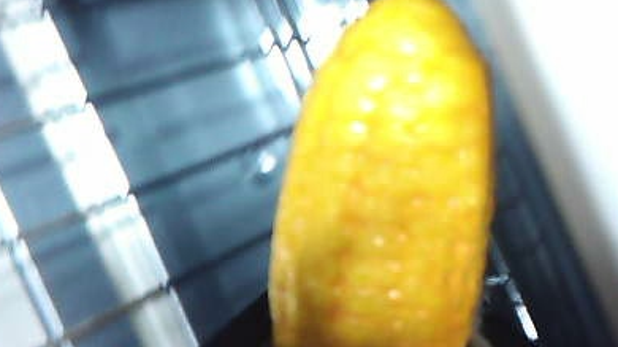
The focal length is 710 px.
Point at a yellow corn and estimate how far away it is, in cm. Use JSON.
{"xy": [384, 211], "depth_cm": 9.6}
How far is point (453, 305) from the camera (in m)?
0.101
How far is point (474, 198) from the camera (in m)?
0.101
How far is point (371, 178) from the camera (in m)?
0.096
